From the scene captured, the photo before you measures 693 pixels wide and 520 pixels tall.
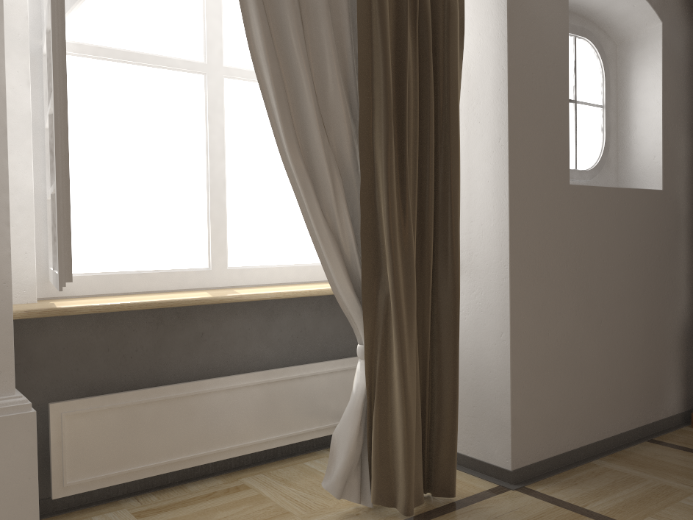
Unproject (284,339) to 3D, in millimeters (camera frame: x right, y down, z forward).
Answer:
(-291, 374, 3071)

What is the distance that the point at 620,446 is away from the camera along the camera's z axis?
3145mm

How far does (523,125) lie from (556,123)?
8.8 inches

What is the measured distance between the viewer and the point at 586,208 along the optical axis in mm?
2971

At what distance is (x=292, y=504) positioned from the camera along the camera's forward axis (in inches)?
99.1

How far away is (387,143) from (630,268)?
1.60 m

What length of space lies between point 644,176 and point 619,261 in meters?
0.60

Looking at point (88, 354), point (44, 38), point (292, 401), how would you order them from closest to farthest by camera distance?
point (44, 38) → point (88, 354) → point (292, 401)

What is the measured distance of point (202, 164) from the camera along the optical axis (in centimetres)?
297

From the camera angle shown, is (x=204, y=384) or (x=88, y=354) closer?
(x=88, y=354)

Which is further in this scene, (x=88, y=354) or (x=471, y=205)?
(x=471, y=205)

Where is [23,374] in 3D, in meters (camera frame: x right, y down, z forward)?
(-1.19, 0.42, 2.39)

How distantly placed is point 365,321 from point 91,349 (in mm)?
1091

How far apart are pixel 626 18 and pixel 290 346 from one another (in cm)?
239

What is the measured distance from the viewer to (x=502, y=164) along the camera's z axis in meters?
2.67

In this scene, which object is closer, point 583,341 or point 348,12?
point 348,12

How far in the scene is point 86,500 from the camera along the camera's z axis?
2.53 meters

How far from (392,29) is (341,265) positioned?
0.90m

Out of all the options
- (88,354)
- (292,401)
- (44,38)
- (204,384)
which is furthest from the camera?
(292,401)

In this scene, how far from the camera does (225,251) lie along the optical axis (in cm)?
300

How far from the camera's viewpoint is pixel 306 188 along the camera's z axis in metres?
2.27

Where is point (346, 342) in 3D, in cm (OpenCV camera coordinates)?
(0, 42, 329)

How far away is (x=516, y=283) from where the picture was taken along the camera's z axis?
2.68 metres
